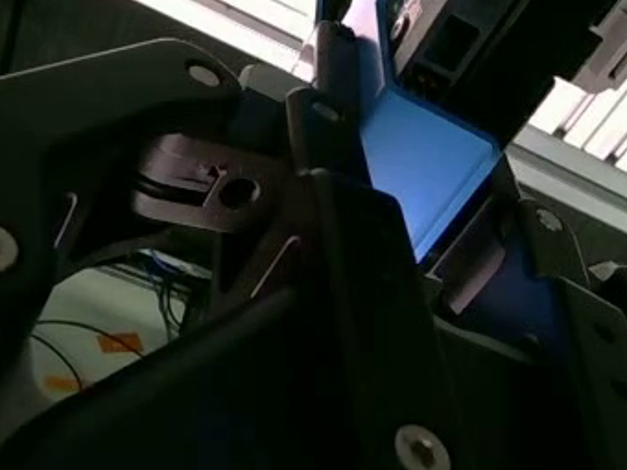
Distance of the point at <144, 100> relative to the point at <196, 50>? Measure in centimeters.
1.9 cm
The point at <32, 242> or the point at <196, 50>, farther from camera?
The point at <196, 50>
Please compute the straight-line distance between the point at <360, 282> and the point at <284, 133>. Measure in centimeters.
3.9 cm
